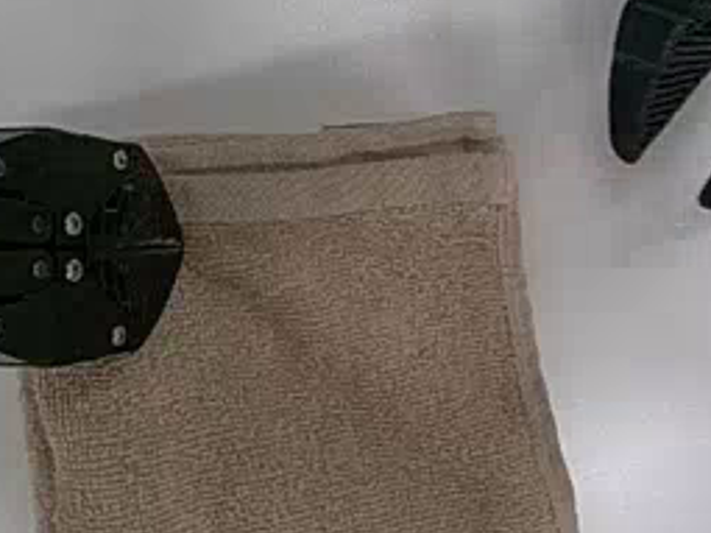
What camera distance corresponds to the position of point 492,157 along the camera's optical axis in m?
0.23

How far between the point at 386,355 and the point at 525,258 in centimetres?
8.4

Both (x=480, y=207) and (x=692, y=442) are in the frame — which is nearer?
(x=480, y=207)

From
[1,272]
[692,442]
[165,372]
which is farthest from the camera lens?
[692,442]

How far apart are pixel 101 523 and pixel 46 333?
8.8 centimetres

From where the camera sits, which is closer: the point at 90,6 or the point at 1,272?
the point at 1,272

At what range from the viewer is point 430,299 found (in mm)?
229

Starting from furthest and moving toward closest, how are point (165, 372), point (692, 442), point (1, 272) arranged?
point (692, 442) > point (165, 372) > point (1, 272)

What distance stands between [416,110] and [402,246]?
6.0 centimetres

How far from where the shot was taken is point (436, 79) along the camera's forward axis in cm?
24.5

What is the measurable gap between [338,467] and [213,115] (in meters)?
0.14

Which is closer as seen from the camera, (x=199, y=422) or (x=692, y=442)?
(x=199, y=422)

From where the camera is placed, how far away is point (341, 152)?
0.22m

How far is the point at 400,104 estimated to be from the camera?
0.24m

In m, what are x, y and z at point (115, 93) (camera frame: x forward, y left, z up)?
(0.212, 0.083, 0.060)

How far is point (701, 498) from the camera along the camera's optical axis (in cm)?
30.9

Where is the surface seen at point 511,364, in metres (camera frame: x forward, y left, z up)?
(0.234, -0.061, -0.038)

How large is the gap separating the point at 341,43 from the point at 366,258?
84 millimetres

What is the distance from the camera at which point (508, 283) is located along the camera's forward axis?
234 mm

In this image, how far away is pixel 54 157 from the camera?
0.15m

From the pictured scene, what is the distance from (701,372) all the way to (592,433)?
0.231ft

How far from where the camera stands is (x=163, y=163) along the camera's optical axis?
21.5 cm

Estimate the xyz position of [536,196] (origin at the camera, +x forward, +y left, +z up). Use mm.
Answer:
(264, -81, 31)
